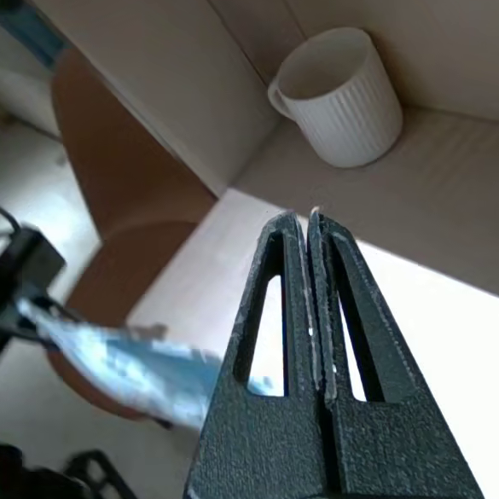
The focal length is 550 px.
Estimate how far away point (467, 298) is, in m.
0.416
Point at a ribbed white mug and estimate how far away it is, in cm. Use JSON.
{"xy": [339, 101], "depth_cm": 47.5}
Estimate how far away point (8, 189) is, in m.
2.464
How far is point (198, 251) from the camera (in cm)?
59.6
